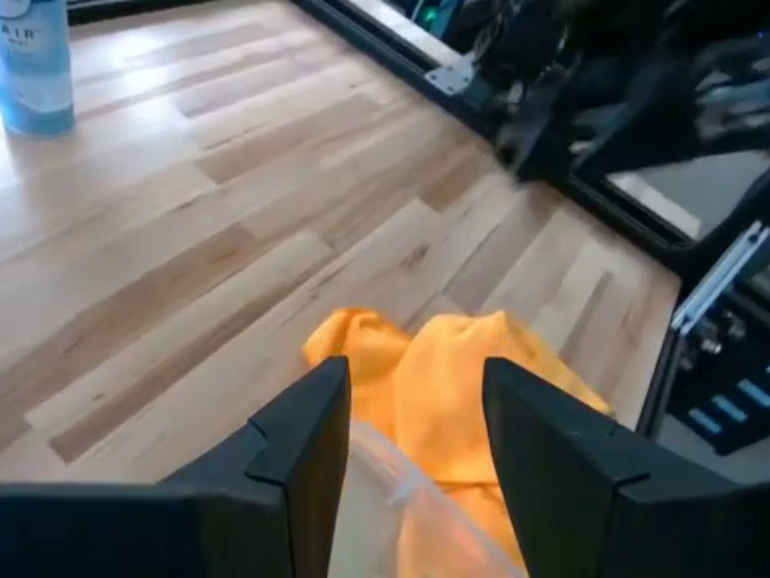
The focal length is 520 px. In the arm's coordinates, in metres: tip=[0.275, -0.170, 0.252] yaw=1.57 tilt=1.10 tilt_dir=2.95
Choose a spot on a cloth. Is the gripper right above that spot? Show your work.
Cloth: pixel (416, 371)
Where the gripper would land: below the image
Error right in the image ≈ 0.108 m
Error up in the image ≈ 0.163 m
Image right, in the arm's axes = (cos(yaw), sin(yaw)) = (cos(1.57), sin(1.57)) = (0.001, 1.000)
Image up, in the arm's axes = (-sin(yaw), cos(yaw)) = (-1.000, 0.001)
Move = error right × image right + error up × image up = 0.108 × (0.001, 1.000) + 0.163 × (-1.000, 0.001) = (-0.163, 0.108) m
Goal = tip + move = (0.275, -0.170) + (-0.163, 0.108) = (0.112, -0.062) m
Distance to move = √((-0.163)² + 0.108²) = 0.196 m
Lined up (within 0.02 m)? 0.196 ≥ 0.02, so no
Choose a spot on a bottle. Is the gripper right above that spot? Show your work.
Bottle: pixel (24, 24)
Where the gripper would land: below the image
Error right in the image ≈ -0.233 m
Error up in the image ≈ 0.343 m
Image right, in the arm's axes = (cos(yaw), sin(yaw)) = (cos(1.57), sin(1.57)) = (0.001, 1.000)
Image up, in the arm's axes = (-sin(yaw), cos(yaw)) = (-1.000, 0.001)
Move = error right × image right + error up × image up = -0.233 × (0.001, 1.000) + 0.343 × (-1.000, 0.001) = (-0.343, -0.233) m
Goal = tip + move = (0.275, -0.170) + (-0.343, -0.233) = (-0.068, -0.403) m
Distance to move = √((-0.343)² + (-0.233)²) = 0.415 m
Lined up (within 0.02 m)? 0.415 ≥ 0.02, so no
